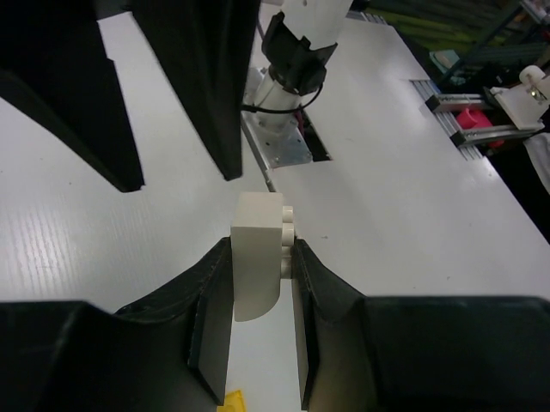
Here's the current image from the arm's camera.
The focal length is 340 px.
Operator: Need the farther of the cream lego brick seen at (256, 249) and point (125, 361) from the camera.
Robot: The cream lego brick seen at (256, 249) is the more distant one.
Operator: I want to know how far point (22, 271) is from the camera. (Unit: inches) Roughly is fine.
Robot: I'd estimate 12in.
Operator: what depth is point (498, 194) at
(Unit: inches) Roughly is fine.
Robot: That's 29in.
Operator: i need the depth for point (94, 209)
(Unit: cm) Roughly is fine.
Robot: Roughly 36cm from the viewpoint.
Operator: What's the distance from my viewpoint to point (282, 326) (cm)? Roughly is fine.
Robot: It's 39cm away.
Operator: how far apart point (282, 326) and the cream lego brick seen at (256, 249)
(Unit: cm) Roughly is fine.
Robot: 29cm
